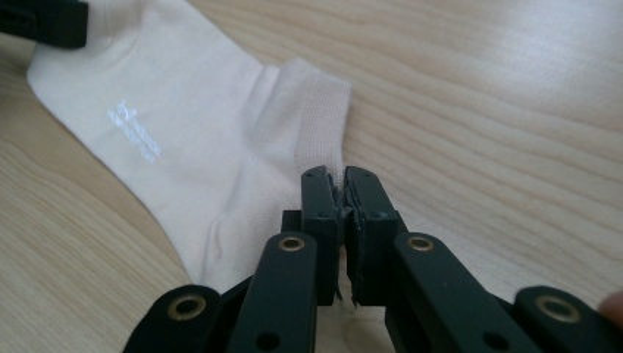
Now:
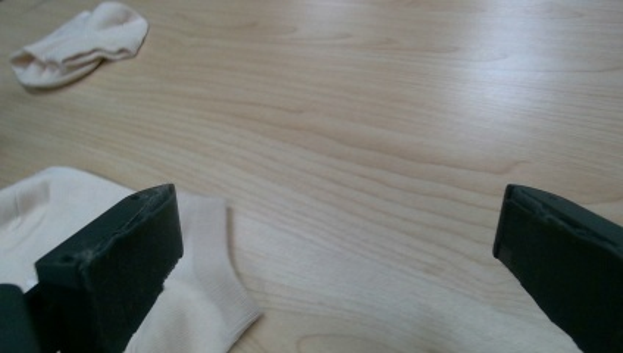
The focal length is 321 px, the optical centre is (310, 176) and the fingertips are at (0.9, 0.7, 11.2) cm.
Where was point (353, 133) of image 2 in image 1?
[433, 58]
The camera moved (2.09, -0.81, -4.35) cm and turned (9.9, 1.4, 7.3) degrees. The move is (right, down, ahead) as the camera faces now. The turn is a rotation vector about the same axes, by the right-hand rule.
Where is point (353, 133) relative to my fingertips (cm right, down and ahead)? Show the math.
In image 1: (433, 58)
Lens distortion: small
With the camera's turn undone = (433, 58) rotated by (-9.9, -1.4, -7.3) degrees = (407, 105)
Shift in x = 407 - 353 = 54 px
Pixels from centre = 407 - 310 = 97 px
Depth = (focal length * move right - pixels from centre * move ahead) / shift = (321 * 2.09 - 97 * (-4.35)) / 54 = (670.89 - (-421.95)) / 54 = 1092.84 / 54 = 20.2 cm
Right of the camera = (x - centre x) * depth / focal length = (353 - 310) * 20.2 / 321 = 2.7 cm
Down from the camera = (y - centre y) * depth / focal length = (133 - 176) * 20.2 / 321 = -2.7 cm
Offset = (right, down, depth) - fingertips = (2.7, -2.7, 20.2) - (0.9, 0.7, 11.2) = (1.8, -3.4, 9.0) cm
Is that point where the fingertips would close? no
